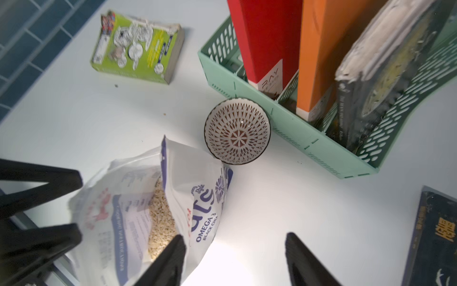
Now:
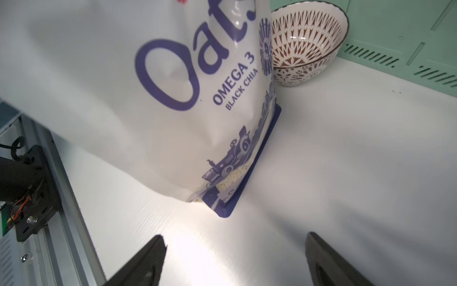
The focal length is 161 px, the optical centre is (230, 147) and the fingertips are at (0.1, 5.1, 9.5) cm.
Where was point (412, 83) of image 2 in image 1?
[307, 158]
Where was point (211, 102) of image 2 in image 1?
[196, 242]
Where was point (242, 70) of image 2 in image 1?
[209, 220]
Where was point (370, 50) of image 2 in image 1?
[286, 135]
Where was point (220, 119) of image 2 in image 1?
[201, 244]
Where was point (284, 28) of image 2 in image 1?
[231, 111]
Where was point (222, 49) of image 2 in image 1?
[199, 217]
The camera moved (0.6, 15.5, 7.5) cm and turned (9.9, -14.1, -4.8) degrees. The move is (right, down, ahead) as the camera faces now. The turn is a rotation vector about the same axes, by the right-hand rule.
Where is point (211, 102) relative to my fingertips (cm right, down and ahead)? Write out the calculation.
Same point in image 1: (196, 242)
Lens distortion: small, but non-square pixels can throw off triangulation
Depth ≈ 9.5 cm
Right of the camera ≈ -1.1 cm
Down from the camera ≈ -2.5 cm
Offset = (right, down, depth) − fingertips = (-1.1, -2.5, 9.5) − (0.1, 5.1, 9.5) = (-1.2, -7.6, 0.0) cm
Between the fingers? no
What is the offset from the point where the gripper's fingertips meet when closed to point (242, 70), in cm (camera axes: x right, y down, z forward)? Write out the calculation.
Same point in image 1: (209, 220)
Lens distortion: small, but non-square pixels can throw off triangulation
Depth ≈ 10.1 cm
Right of the camera ≈ 0.7 cm
Down from the camera ≈ -4.6 cm
Offset = (right, down, depth) − fingertips = (0.7, -4.6, 10.1) − (0.1, 5.1, 9.5) = (0.6, -9.7, 0.6) cm
Between the fingers? no
